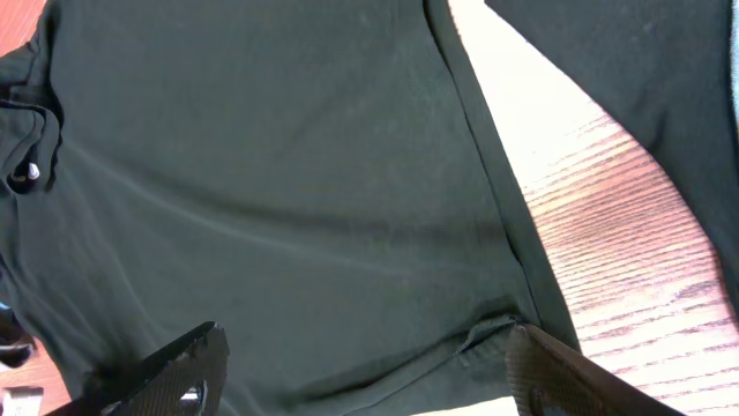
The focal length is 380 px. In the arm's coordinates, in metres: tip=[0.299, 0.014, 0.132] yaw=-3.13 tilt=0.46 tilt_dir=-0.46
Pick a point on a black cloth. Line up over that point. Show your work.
Black cloth: pixel (640, 50)
Where the gripper would land: (464, 216)
Error right in the image ~ 0.074 m
Error up in the image ~ 0.087 m
Image right, in the arm's axes = (cos(yaw), sin(yaw)) = (cos(-3.13), sin(-3.13)) = (-1.000, -0.012)
Image up, in the arm's axes = (-sin(yaw), cos(yaw)) = (0.012, -1.000)
Move = error right * image right + error up * image up = 0.074 * (-1.000, -0.012) + 0.087 * (0.012, -1.000) = (-0.073, -0.088) m
New position = tip + move = (0.299, 0.014) + (-0.073, -0.088) = (0.226, -0.074) m
Length of the move = sqrt((-0.073)**2 + (-0.088)**2) = 0.114 m
Lined up before the move (within 0.02 m)? 0.114 >= 0.02, so no
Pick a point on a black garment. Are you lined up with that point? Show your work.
Black garment: pixel (273, 195)
Where the gripper would land: (464, 216)
Error right in the image ~ -0.141 m
Error up in the image ~ 0.000 m
Image right, in the arm's axes = (cos(yaw), sin(yaw)) = (cos(-3.13), sin(-3.13)) = (-1.000, -0.012)
Image up, in the arm's axes = (-sin(yaw), cos(yaw)) = (0.012, -1.000)
Move = error right * image right + error up * image up = -0.141 * (-1.000, -0.012) + 0.000 * (0.012, -1.000) = (0.141, 0.002) m
New position = tip + move = (0.299, 0.014) + (0.141, 0.002) = (0.440, 0.016) m
Length of the move = sqrt(0.141**2 + 0.002**2) = 0.141 m
Lined up (within 0.02 m)? 0.141 >= 0.02, so no
